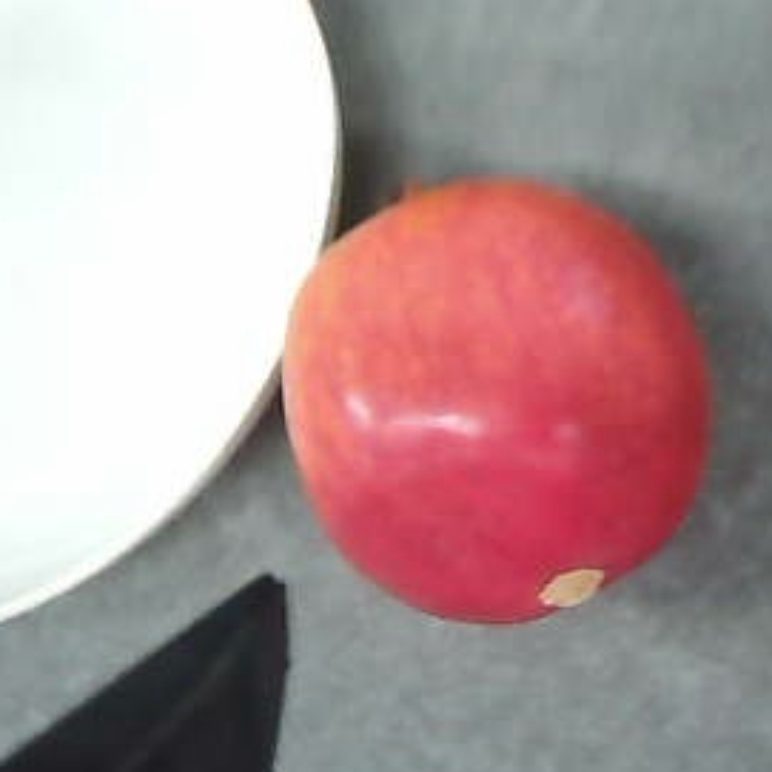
(1) The fruit: how wide in m? No need to be exact.
Solution: 0.07m
(2) How far into the scene is the fruit, counting from the camera in m? No need to be exact.
Solution: 0.20m
